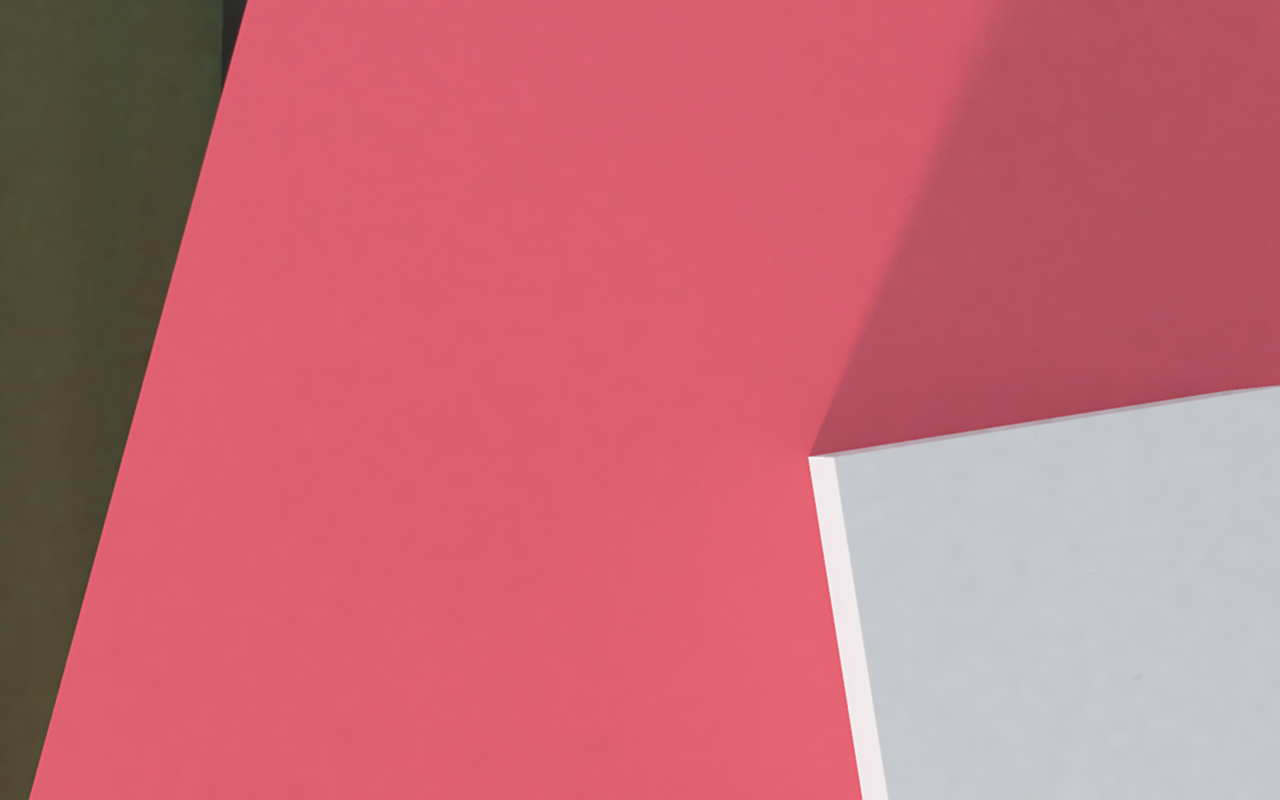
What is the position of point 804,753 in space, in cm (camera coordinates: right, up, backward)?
(1.8, -3.9, -35.9)

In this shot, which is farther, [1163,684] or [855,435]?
[855,435]

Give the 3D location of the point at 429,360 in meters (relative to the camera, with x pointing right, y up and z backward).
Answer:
(-0.023, 0.004, -0.360)

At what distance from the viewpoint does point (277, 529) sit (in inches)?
14.17

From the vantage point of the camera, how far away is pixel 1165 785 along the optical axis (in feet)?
1.026

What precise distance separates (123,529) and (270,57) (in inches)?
2.17

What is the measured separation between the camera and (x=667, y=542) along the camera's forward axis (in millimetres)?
360

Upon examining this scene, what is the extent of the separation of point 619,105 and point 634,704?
67mm

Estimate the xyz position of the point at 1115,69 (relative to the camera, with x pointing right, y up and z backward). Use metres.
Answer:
(0.053, 0.037, -0.361)

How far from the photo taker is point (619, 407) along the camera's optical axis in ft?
1.181

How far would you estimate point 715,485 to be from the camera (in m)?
0.360

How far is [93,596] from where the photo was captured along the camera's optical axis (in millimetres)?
360

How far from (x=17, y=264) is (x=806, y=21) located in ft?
0.895

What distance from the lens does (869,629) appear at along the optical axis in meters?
0.313

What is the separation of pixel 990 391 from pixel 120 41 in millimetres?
390

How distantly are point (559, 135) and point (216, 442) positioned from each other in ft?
0.168

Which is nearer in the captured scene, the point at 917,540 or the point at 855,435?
the point at 917,540

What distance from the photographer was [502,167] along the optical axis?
1.183ft

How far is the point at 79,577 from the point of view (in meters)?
0.671
